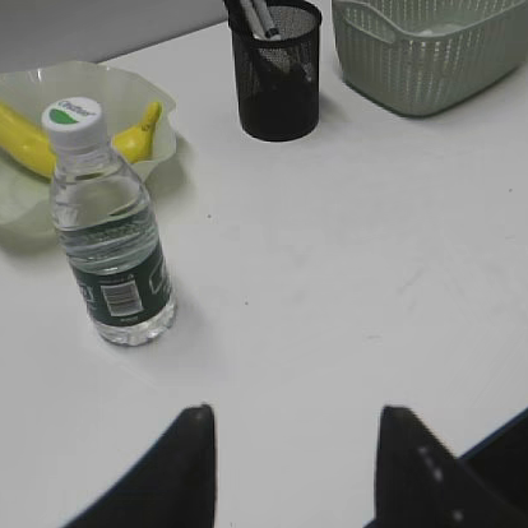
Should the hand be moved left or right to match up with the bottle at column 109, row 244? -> left
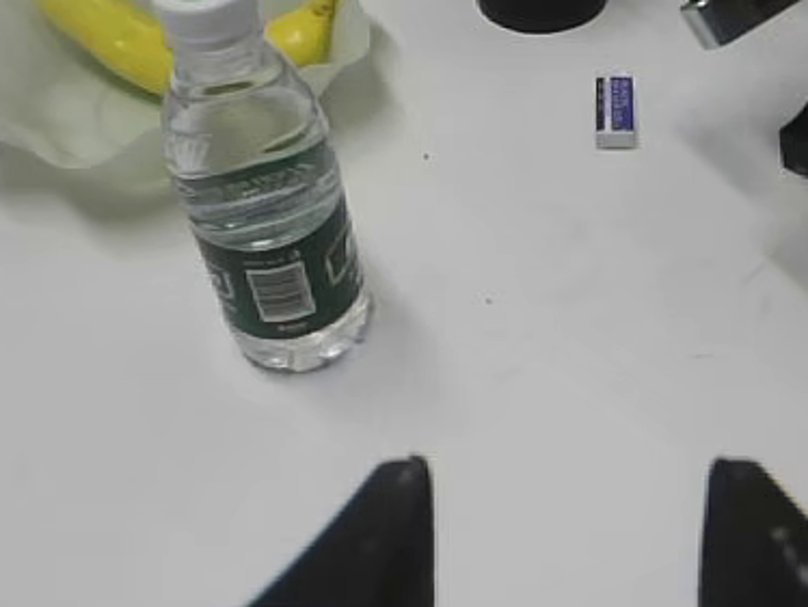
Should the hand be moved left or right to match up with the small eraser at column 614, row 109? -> right
